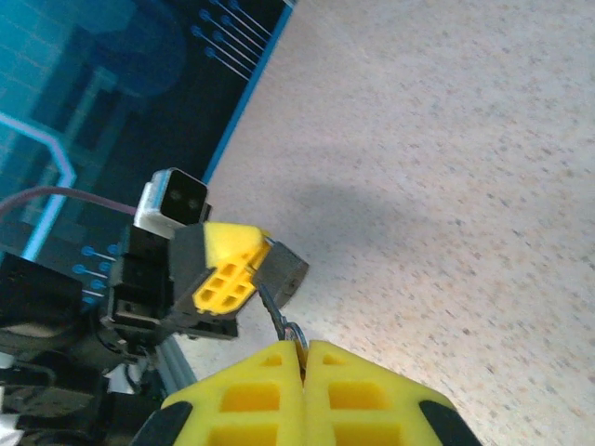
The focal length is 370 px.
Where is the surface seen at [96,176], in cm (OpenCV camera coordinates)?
(-36.7, -9.2, 65.4)

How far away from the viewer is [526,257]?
20.7 cm

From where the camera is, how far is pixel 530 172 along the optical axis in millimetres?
226

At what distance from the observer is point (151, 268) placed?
250mm

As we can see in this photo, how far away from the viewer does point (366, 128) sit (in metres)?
0.37

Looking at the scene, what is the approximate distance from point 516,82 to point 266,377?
0.922 ft

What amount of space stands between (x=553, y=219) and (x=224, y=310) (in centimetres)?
21.1

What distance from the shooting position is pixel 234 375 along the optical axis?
73 mm

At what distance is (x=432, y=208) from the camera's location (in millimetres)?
271

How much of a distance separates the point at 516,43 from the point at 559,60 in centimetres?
4.4

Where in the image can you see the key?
[277, 314]

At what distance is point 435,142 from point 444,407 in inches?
10.57

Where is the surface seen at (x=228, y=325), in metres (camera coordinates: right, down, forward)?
(-0.054, 0.076, 0.278)

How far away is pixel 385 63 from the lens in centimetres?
39.5

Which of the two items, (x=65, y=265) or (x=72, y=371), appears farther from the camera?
(x=65, y=265)

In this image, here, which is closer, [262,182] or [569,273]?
[569,273]

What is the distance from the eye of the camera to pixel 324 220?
0.37 m

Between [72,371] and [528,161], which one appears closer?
[528,161]
